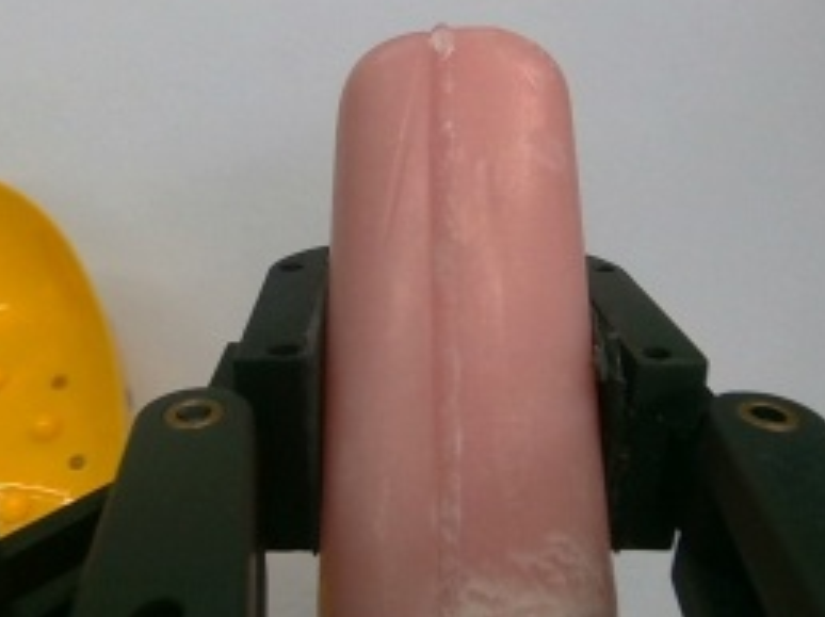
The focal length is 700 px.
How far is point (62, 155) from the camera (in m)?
0.248
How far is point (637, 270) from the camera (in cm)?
26.2
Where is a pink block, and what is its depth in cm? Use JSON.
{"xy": [468, 612], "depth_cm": 7.0}
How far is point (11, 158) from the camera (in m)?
0.245
